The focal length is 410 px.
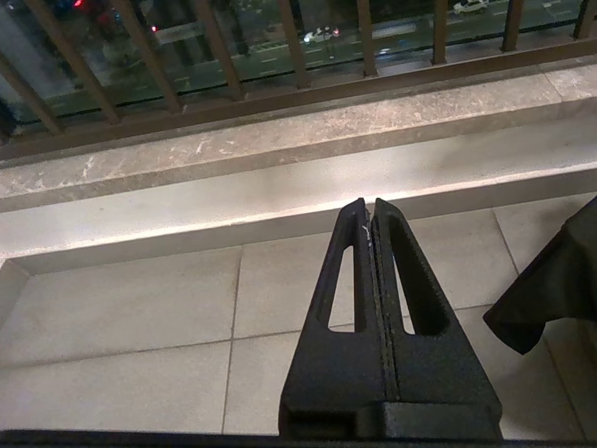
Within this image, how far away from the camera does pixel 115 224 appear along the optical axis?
3.222 ft

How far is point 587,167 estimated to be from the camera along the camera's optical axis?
0.834 m

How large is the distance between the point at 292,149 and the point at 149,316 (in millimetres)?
510

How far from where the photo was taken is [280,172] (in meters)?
0.860

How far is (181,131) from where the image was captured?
85.7 centimetres

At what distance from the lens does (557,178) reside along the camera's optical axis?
85.1 cm

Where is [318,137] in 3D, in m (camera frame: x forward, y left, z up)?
(0.773, -0.039, 0.164)

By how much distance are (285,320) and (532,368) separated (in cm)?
47.8

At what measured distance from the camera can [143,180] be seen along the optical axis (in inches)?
33.07

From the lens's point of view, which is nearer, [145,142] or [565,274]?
[565,274]

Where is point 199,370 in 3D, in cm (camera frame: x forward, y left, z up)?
(84.0, 19.8, -29.6)

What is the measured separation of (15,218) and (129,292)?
0.963ft

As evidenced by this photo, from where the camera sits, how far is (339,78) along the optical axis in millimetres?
784

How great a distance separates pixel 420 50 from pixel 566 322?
58.2 centimetres

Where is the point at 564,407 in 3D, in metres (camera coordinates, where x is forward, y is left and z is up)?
(0.637, -0.443, -0.306)

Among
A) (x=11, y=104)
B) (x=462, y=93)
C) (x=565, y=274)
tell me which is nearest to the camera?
(x=565, y=274)

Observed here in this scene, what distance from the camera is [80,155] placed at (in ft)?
2.959

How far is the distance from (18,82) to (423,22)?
75.2 centimetres

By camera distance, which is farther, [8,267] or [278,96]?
[8,267]

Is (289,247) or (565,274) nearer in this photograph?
(565,274)

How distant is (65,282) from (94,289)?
3.81 inches

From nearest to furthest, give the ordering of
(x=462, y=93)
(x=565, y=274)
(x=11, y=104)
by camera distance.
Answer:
(x=565, y=274)
(x=462, y=93)
(x=11, y=104)

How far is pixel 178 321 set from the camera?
3.039 ft
